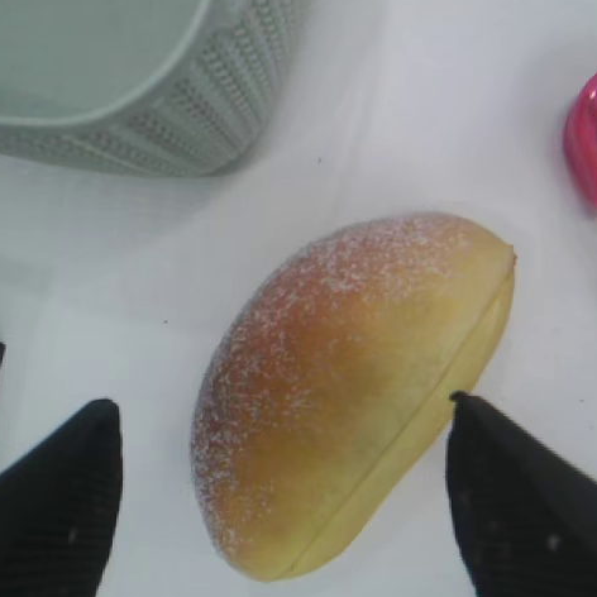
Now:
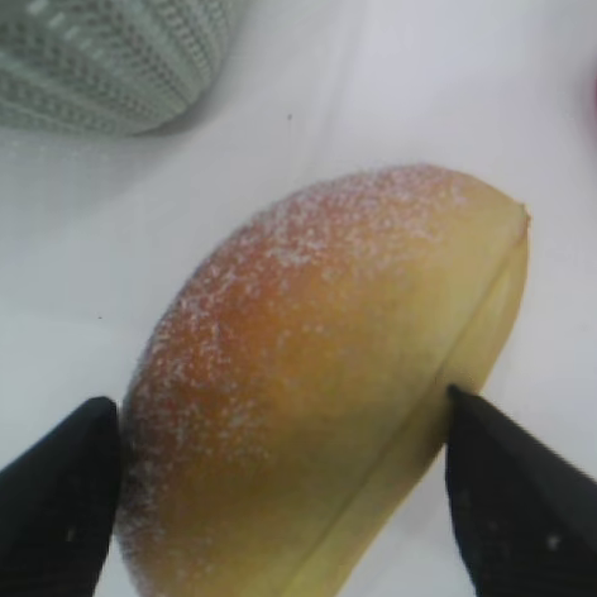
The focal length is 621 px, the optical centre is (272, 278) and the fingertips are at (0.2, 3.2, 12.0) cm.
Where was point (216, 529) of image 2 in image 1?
[277, 481]
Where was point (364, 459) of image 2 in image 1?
[388, 433]
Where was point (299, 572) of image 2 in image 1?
[336, 513]
